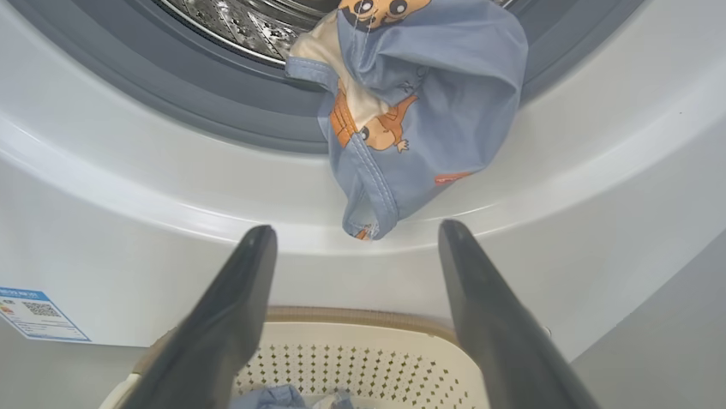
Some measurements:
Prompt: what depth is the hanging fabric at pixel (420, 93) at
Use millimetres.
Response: Close to 205 millimetres.

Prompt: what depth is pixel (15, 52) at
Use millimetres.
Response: Close to 199 millimetres.

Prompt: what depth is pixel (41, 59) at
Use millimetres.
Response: Close to 202 millimetres.

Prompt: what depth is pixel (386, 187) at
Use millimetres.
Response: Close to 215 millimetres.

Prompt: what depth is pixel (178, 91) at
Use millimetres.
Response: Close to 222 millimetres.

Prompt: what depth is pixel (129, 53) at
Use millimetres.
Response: Close to 212 millimetres.

